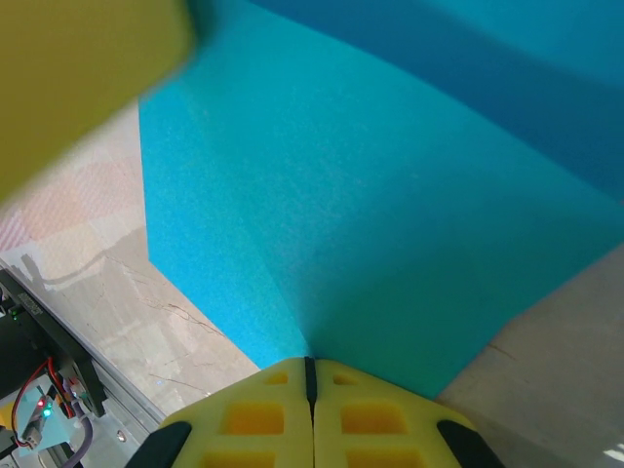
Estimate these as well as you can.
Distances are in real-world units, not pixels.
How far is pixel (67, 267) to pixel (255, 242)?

17.7cm

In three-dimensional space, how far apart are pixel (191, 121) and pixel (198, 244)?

3.5cm

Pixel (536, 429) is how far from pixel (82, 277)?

21.0cm

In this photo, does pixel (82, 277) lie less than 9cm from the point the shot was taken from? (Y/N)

N

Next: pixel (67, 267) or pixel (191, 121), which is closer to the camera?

pixel (191, 121)

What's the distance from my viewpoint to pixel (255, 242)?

8.5cm

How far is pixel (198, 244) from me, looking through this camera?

10.3cm

